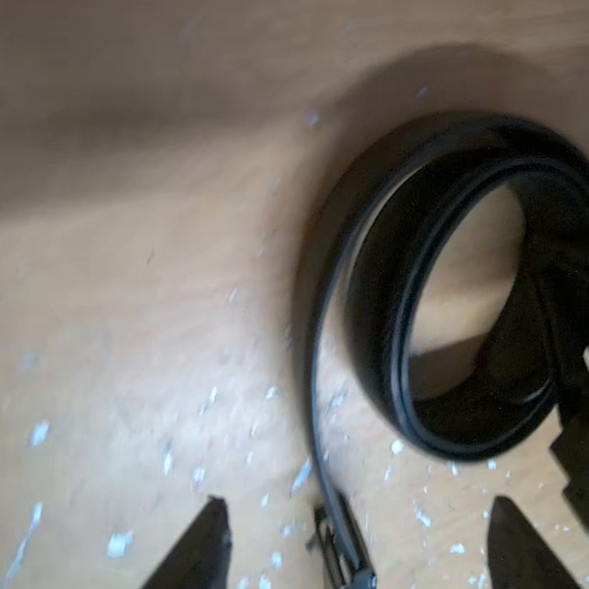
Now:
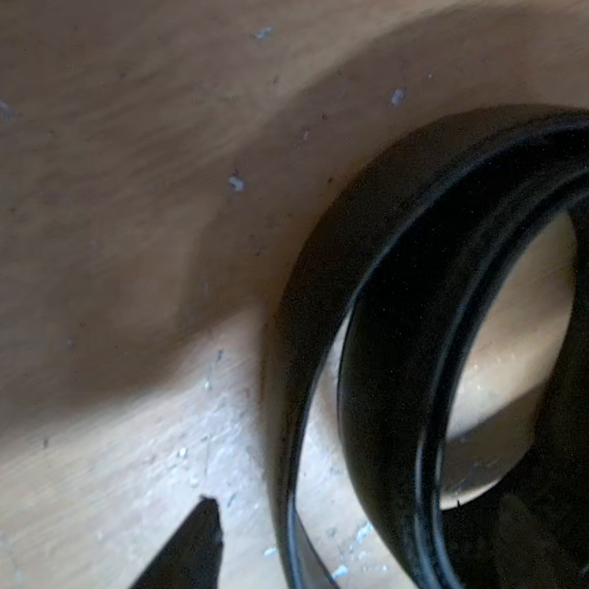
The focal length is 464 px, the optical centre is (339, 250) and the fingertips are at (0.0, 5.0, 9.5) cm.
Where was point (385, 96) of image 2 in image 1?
[415, 89]
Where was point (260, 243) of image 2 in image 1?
[318, 163]
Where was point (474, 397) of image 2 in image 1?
[436, 324]
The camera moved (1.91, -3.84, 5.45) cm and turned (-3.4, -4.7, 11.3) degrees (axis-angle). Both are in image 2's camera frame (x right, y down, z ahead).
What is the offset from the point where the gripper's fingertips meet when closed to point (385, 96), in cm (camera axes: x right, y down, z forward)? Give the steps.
In image 1: (415, 89)
Lens distortion: small, but non-square pixels can throw off triangulation
Depth by eye ≈ 12.2 cm
Right of the camera ≈ 1.2 cm
Down from the camera ≈ -3.8 cm
Offset = (right, down, depth) − fingertips = (1.2, -3.8, 12.2) − (0.0, 5.0, 9.5) = (1.2, -8.8, 2.7) cm
Between the fingers? no
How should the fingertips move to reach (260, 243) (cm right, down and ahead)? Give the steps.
In image 1: (318, 163)
Lens distortion: small
With the camera's turn undone = (318, 163) rotated by (3.4, 4.7, -11.3) degrees = (336, 137)
Shift in y = 137 − 243 = -106 px
Pixels from centre = 137 − 250 = -113 px
Depth = (focal length × move down − pixels from centre × move ahead) / shift = (464 × (-3.84) − (-113) × 5.45) / (-106) = (-1781.76 − (-615.85)) / (-106) = -1165.91 / (-106) = 11.0 cm
Right of the camera = (x − centre x) × depth / focal length = (260 − 339) × 11.0 / 464 = -1.9 cm
Down from the camera = (y − centre y) × depth / focal length = (243 − 250) × 11.0 / 464 = -0.2 cm
Offset = (right, down, depth) − fingertips = (-1.9, -0.2, 11.0) − (0.0, 5.0, 9.5) = (-1.9, -5.2, 1.5) cm
Between the fingers? no
